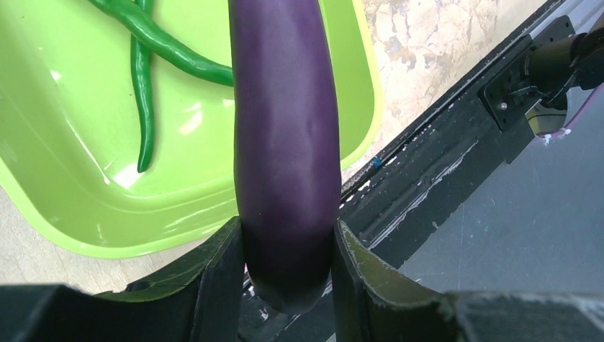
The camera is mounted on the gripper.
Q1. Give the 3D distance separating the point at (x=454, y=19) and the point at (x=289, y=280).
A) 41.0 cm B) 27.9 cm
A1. A)

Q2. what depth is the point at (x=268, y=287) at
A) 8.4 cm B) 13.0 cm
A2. B)

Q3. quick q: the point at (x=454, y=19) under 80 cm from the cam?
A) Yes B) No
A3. A)

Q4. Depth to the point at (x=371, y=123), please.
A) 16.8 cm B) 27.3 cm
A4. B)

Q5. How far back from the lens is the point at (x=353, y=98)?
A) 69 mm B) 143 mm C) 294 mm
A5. C)

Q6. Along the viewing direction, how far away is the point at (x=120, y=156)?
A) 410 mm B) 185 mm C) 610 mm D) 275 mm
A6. D)

